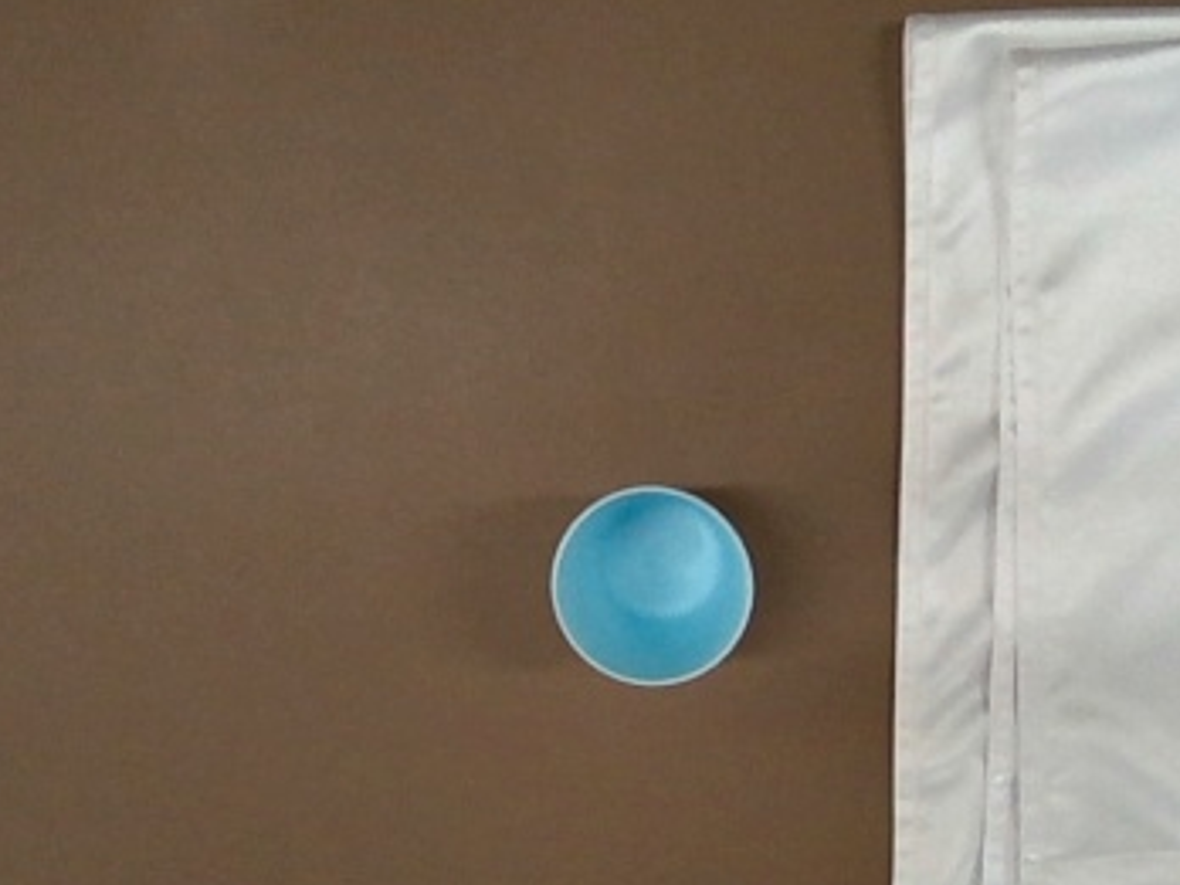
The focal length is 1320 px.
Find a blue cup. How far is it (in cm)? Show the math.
Position in the image: (656, 584)
Edges: (554, 584), (751, 584)
Size in pixels = 751 - 554 = 197 px
Physical size ~ 8.2 cm
Distance = focal length * physical size / size in pixels = 1320 * 8.2 / 197 = 54.9 cm
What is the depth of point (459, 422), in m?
0.576
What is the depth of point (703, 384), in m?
0.575
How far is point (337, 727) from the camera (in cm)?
59.1
